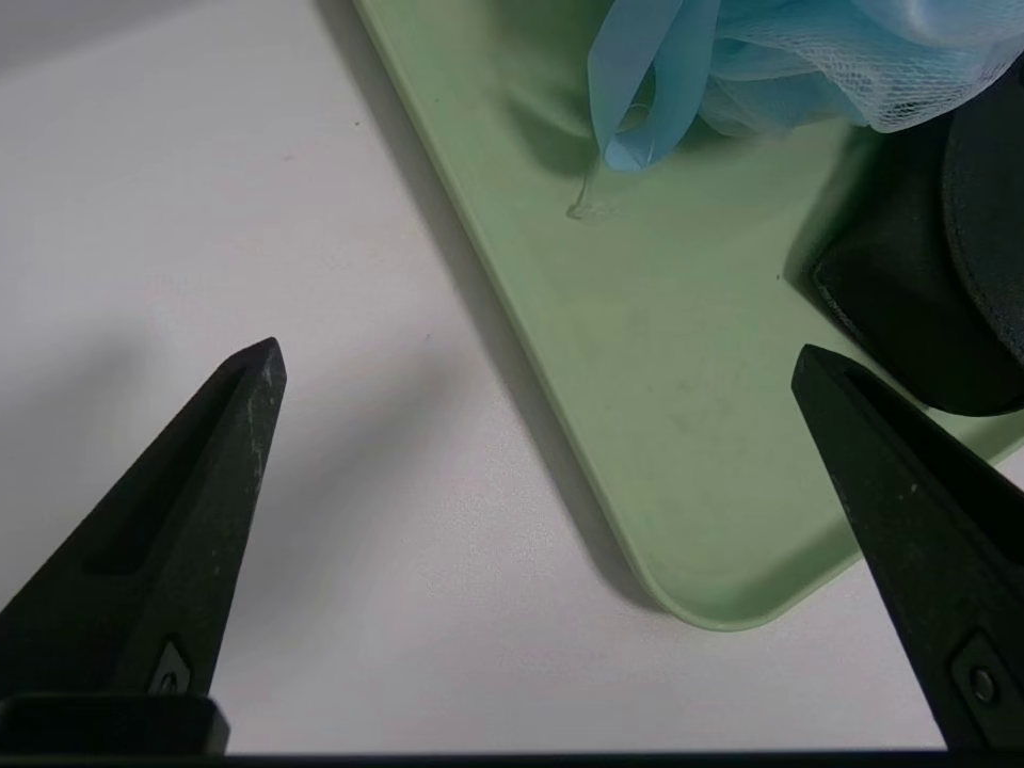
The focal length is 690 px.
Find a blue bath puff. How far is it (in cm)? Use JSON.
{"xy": [827, 53], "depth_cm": 15.3}
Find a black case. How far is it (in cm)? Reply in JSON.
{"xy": [1009, 234], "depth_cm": 19.7}
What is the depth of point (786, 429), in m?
0.216
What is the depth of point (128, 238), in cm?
17.4
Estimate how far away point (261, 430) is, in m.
0.110
